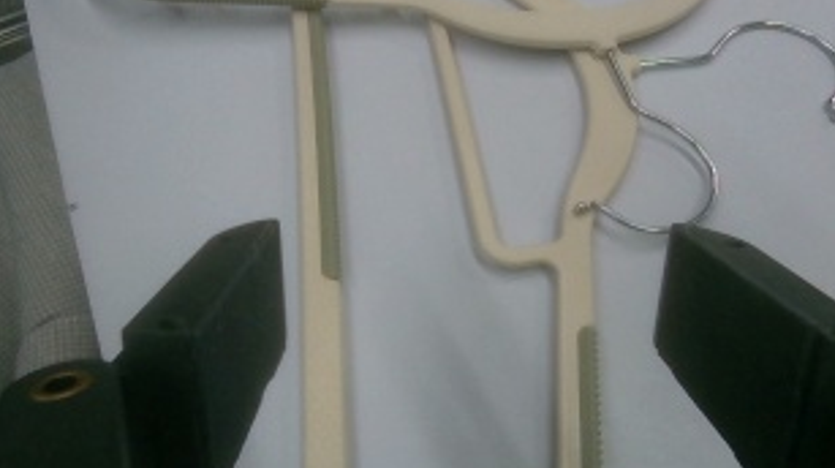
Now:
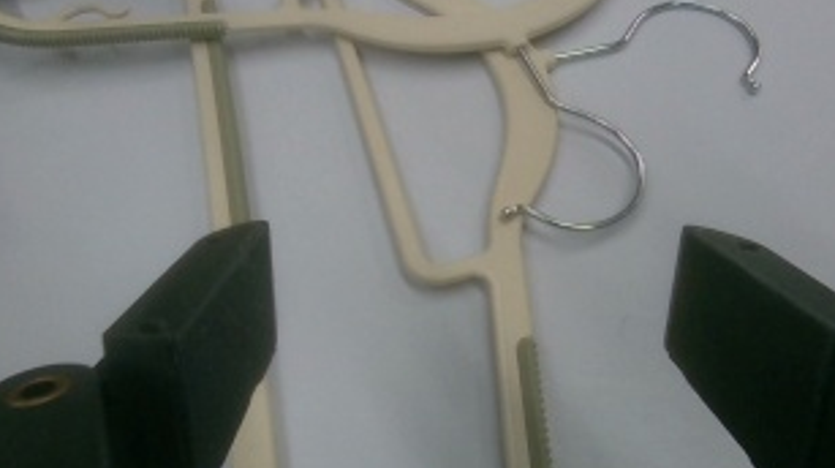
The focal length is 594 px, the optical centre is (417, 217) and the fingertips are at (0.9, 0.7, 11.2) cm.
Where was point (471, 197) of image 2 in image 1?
[547, 187]
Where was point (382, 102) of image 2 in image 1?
[469, 87]
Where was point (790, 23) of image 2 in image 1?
out of view
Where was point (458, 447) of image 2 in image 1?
[513, 419]
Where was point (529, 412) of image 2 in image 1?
[583, 396]
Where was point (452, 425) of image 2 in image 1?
[510, 399]
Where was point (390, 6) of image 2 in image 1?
out of view
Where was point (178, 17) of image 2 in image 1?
out of view
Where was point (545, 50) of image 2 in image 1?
[632, 55]
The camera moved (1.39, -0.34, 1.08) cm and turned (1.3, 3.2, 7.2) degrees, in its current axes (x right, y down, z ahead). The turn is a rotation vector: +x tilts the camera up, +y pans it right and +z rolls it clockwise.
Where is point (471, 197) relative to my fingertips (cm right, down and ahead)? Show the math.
Match in image 1: (547, 187)
Lens distortion: small
Corrected for the turn = (547, 187) rotated by (-1.3, -3.2, -7.2) degrees = (509, 187)
Shift in x = 509 - 471 = 38 px
Pixels from centre = 509 - 417 = 92 px
Depth = (focal length * move right - pixels from centre * move ahead) / shift = (594 * 1.39 - 92 * 1.08) / 38 = (825.66 - 99.36) / 38 = 726.3 / 38 = 19.1 cm
Right of the camera = (x - centre x) * depth / focal length = (471 - 417) * 19.1 / 594 = 1.7 cm
Down from the camera = (y - centre y) * depth / focal length = (197 - 217) * 19.1 / 594 = -0.6 cm
Offset = (right, down, depth) - fingertips = (1.7, -0.6, 19.1) - (0.9, 0.7, 11.2) = (0.8, -1.3, 7.9) cm
Between the fingers? no
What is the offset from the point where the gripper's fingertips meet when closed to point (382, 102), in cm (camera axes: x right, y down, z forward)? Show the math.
Match in image 1: (469, 87)
Lens distortion: small
Corrected for the turn = (469, 87) rotated by (-1.3, -3.2, -7.2) degrees = (420, 98)
Shift in x = 420 - 382 = 38 px
Pixels from centre = 420 - 417 = 3 px
Depth = (focal length * move right - pixels from centre * move ahead) / shift = (594 * 1.39 - 3 * 1.08) / 38 = (825.66 - 3.24) / 38 = 822.42 / 38 = 21.6 cm
Right of the camera = (x - centre x) * depth / focal length = (382 - 417) * 21.6 / 594 = -1.3 cm
Down from the camera = (y - centre y) * depth / focal length = (102 - 217) * 21.6 / 594 = -4.2 cm
Offset = (right, down, depth) - fingertips = (-1.3, -4.2, 21.6) - (0.9, 0.7, 11.2) = (-2.2, -4.9, 10.4) cm
Between the fingers? no
